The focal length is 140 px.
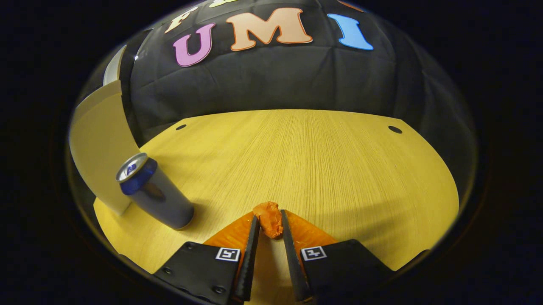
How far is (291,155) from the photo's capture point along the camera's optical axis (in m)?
0.257

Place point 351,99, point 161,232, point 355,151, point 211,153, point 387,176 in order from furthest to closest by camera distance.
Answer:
point 351,99
point 211,153
point 355,151
point 387,176
point 161,232

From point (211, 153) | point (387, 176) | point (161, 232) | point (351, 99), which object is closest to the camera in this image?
point (161, 232)

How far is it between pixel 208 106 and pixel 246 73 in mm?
274

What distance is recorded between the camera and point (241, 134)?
0.366 m

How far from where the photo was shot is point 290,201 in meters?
0.168

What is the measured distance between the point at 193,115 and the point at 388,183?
85.3cm

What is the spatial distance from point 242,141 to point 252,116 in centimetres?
22.1

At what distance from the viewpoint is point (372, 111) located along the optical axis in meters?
0.462

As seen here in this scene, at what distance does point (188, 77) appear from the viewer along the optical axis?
19.05 inches

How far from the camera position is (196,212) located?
6.41 inches

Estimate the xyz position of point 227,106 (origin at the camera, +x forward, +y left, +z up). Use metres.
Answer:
(0.589, 0.196, 0.320)

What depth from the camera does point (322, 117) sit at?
1.404 ft

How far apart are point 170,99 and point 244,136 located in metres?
0.660

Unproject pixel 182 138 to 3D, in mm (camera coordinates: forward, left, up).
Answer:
(417, 303, 109)

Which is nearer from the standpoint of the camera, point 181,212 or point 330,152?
point 181,212

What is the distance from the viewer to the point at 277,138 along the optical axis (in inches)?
12.62

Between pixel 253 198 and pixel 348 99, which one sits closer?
pixel 253 198

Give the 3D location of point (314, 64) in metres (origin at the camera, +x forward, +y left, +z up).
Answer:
(0.389, -0.178, 0.450)

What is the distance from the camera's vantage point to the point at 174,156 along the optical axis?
308 mm

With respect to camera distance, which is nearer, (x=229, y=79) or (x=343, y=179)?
(x=343, y=179)

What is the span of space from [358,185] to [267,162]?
6.13 inches

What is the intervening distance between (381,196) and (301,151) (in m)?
0.175
